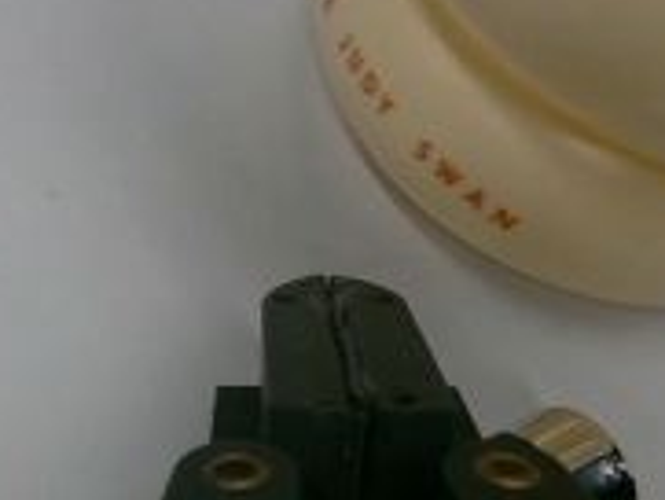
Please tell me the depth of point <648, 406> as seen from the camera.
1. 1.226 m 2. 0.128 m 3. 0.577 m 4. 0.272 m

2

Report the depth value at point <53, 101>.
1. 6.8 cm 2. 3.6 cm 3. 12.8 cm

3

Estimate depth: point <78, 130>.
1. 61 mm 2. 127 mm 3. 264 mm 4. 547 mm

2

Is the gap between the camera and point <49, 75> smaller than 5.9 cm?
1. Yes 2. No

2

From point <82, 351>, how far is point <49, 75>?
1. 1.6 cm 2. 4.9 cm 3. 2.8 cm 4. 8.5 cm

2

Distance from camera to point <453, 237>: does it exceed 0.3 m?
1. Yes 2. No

2

